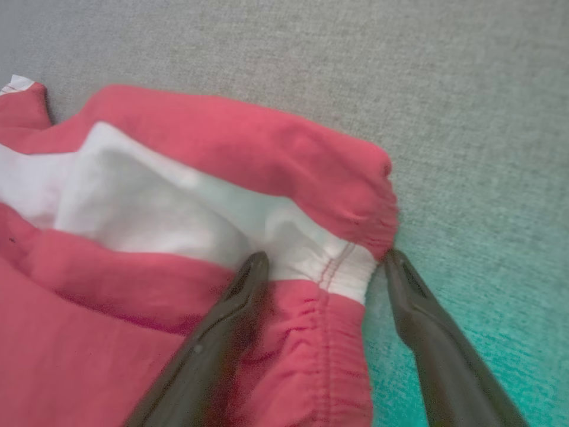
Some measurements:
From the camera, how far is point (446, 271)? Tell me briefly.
Looks like 0.089 m.
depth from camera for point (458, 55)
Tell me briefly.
0.101 m from the camera.
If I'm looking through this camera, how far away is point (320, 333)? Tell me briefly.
About 0.085 m from the camera.
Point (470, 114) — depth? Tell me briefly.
0.094 m or so.
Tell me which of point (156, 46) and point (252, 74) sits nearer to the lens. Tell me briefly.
Should be point (252, 74).
